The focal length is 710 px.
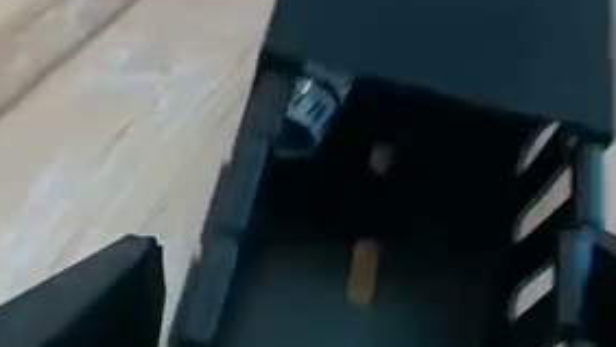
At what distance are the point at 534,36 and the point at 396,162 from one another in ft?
0.097

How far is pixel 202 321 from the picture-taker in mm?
82

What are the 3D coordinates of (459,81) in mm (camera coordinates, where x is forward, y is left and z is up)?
(94, -20, 12)

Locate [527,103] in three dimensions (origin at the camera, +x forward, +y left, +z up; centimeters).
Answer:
(9.4, -2.9, 0.9)

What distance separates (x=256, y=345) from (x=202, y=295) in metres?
0.028

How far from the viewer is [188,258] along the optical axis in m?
0.131

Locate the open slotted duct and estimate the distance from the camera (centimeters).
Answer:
(372, 315), 11.3 centimeters

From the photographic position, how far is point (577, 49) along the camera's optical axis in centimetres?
10.0

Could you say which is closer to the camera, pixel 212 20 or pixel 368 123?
pixel 368 123

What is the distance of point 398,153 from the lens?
111 millimetres

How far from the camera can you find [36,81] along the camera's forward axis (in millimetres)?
142

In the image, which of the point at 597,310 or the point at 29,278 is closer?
the point at 597,310

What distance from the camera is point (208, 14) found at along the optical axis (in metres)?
0.156

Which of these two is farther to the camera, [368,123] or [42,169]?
[42,169]

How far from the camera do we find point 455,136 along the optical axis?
0.338ft

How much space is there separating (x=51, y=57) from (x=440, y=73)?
0.288 ft

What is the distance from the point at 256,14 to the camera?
0.158 metres

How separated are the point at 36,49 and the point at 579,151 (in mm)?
108
